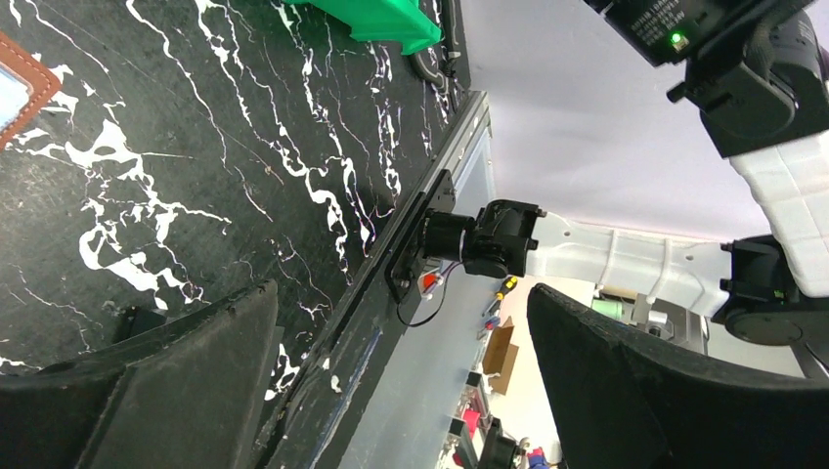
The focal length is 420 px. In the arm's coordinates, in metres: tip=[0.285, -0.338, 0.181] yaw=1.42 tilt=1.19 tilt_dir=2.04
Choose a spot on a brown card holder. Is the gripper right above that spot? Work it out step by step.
Brown card holder: pixel (44, 92)
Going straight down, the gripper lands at: (118, 228)
Gap right in the image ≈ -0.024 m
Gap up in the image ≈ 0.066 m
Image right, in the arm's axes = (cos(yaw), sin(yaw)) = (cos(1.42), sin(1.42)) = (0.150, 0.989)
Image up, in the arm's axes = (-sin(yaw), cos(yaw)) = (-0.989, 0.150)
Move = gap right × image right + gap up × image up = -0.024 × (0.150, 0.989) + 0.066 × (-0.989, 0.150) = (-0.069, -0.014) m
New position = tip + move = (0.285, -0.338) + (-0.069, -0.014) = (0.216, -0.352) m
Length of the move = √((-0.069)² + (-0.014)²) = 0.070 m
Lined up (within 0.02 m)? 0.070 ≥ 0.02, so no
